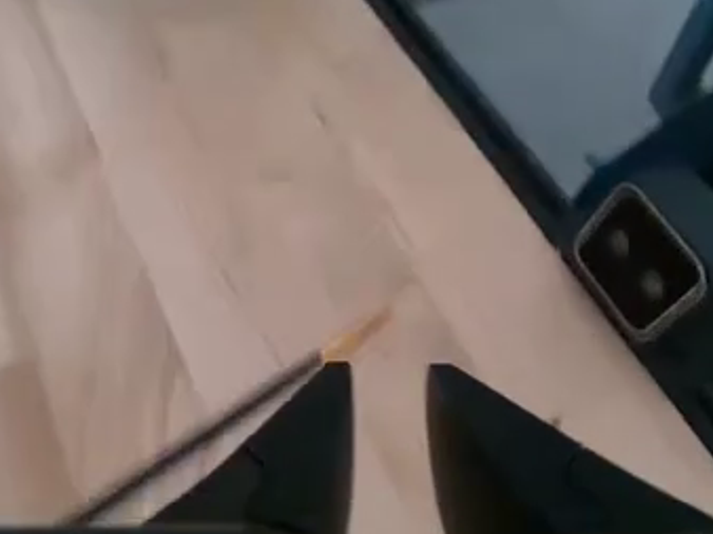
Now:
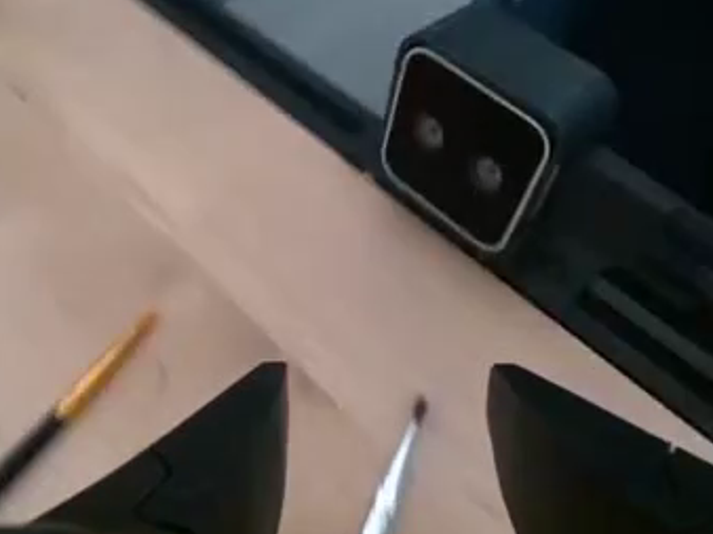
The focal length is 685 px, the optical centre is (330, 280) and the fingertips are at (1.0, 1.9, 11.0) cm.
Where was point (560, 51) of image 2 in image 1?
out of view
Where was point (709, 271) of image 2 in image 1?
out of view
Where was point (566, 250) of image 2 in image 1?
[692, 352]
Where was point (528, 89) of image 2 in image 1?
[699, 236]
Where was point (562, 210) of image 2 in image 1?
[699, 324]
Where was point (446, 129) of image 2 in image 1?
[631, 245]
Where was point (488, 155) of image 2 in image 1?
[657, 270]
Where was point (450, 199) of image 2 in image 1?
[619, 293]
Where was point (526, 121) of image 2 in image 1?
[692, 257]
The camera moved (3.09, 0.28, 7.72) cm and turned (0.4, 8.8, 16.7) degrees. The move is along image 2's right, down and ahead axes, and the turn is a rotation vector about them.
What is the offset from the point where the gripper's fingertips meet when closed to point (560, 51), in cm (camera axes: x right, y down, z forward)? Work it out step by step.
In image 1: out of view, so can't triangulate
Estimated depth ~ 15.7 cm
Right of the camera = (x - centre x) * depth / focal length = (560 - 330) * 15.7 / 685 = 5.3 cm
Down from the camera = (y - centre y) * depth / focal length = (51 - 280) * 15.7 / 685 = -5.2 cm
From the fingertips = (right, down, depth) - fingertips = (5.3, -5.2, 15.7) - (1.0, 1.9, 11.0) = (4.3, -7.1, 4.7) cm
Between the fingers? no
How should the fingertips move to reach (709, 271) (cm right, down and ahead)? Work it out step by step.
In image 1: out of view, so can't triangulate
Estimated depth ~ 15.3 cm
Right of the camera = (x - centre x) * depth / focal length = (709 - 330) * 15.3 / 685 = 8.5 cm
Down from the camera = (y - centre y) * depth / focal length = (271 - 280) * 15.3 / 685 = -0.2 cm
From the fingertips = (right, down, depth) - fingertips = (8.5, -0.2, 15.3) - (1.0, 1.9, 11.0) = (7.5, -2.1, 4.3) cm
Between the fingers? no
